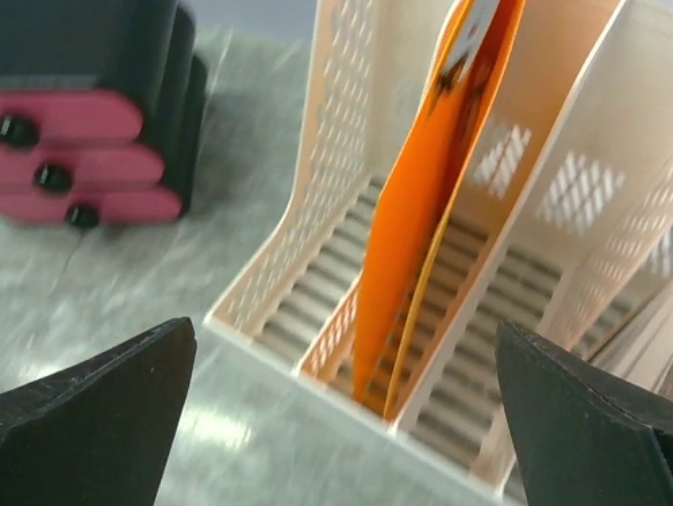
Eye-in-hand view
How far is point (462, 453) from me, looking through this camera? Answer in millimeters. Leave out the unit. 430
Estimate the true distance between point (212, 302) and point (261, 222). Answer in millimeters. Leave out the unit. 97
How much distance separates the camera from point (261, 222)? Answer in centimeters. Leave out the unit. 54.8
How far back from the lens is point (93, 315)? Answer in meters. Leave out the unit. 0.501
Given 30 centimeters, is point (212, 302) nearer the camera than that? No
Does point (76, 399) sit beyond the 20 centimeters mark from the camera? No
